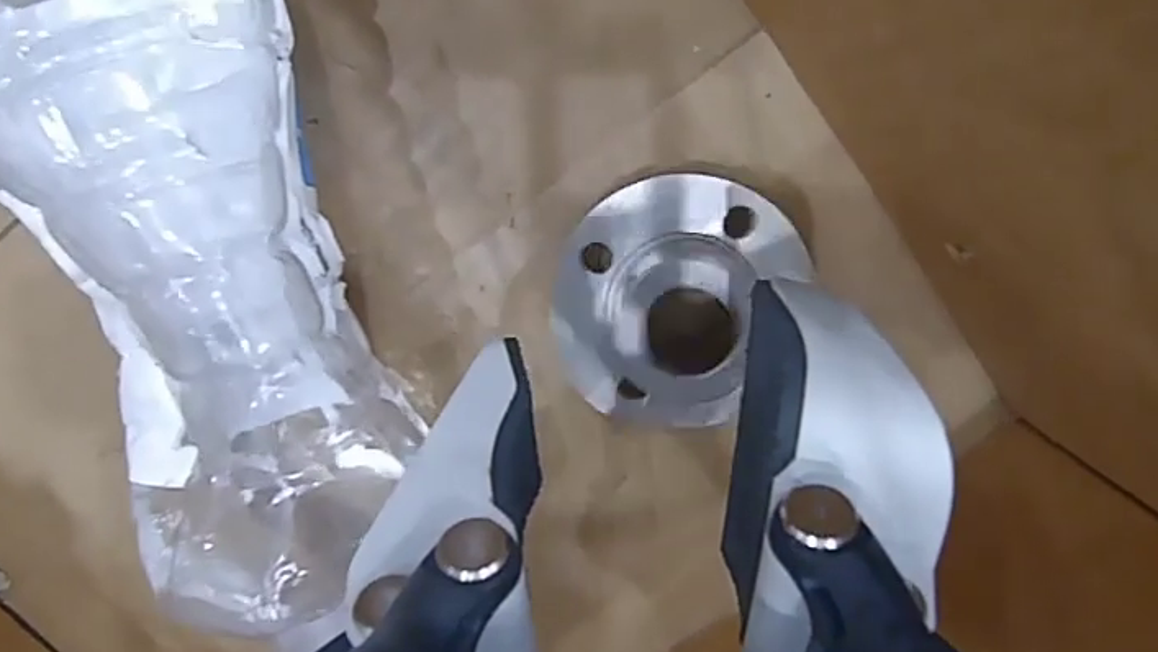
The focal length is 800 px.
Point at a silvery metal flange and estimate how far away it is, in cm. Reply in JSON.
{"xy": [657, 274], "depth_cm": 16.7}
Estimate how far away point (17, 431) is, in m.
0.172
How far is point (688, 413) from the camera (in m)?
0.175
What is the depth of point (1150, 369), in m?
0.115
